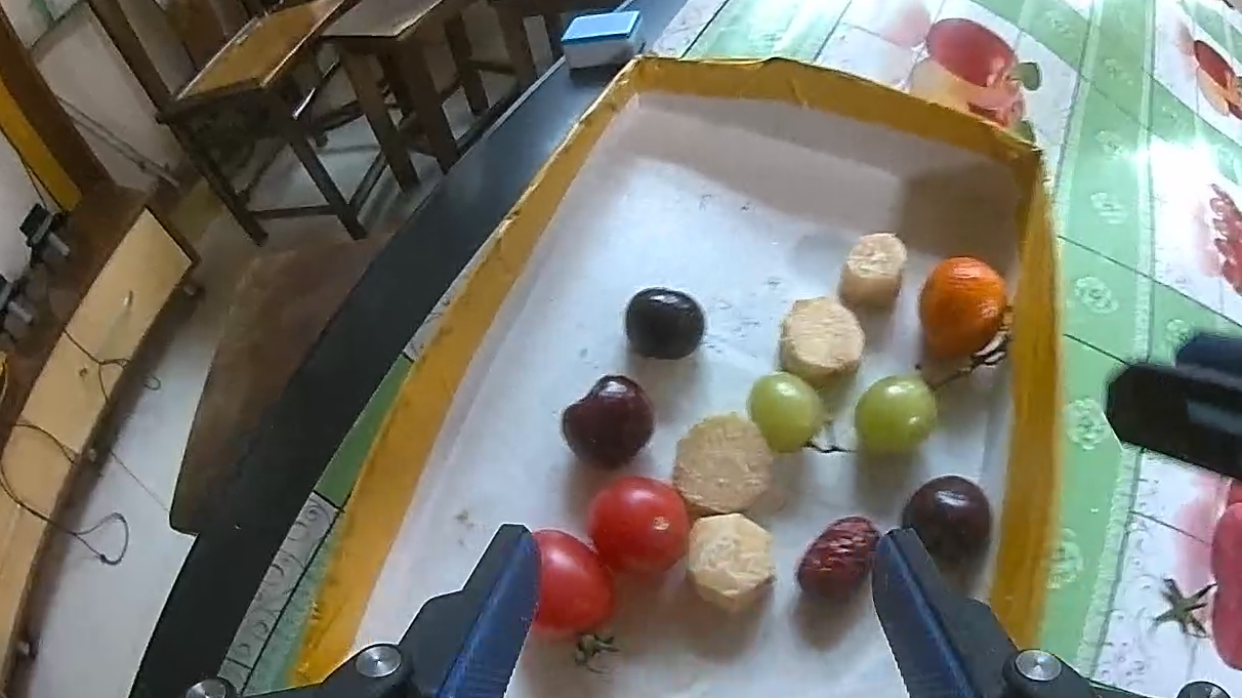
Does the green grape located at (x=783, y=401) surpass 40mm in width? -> no
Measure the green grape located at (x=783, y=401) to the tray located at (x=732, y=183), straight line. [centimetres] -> 10.9cm
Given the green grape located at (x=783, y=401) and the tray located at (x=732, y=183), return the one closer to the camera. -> the green grape
